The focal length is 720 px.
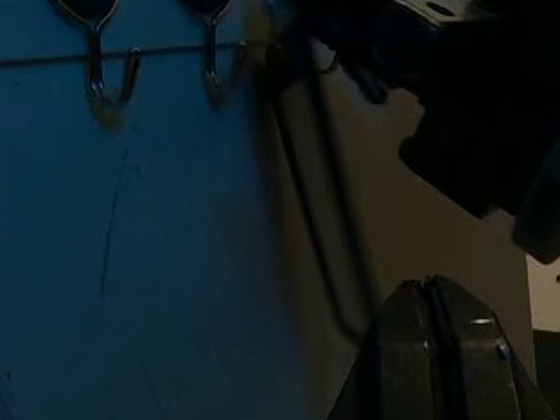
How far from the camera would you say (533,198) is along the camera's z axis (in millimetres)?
157

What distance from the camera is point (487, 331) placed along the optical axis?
8.9cm

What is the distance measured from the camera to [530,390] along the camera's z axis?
0.081 metres

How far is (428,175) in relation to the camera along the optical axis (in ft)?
0.616

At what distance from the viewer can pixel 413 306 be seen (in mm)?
97

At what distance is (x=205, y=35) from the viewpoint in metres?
0.235
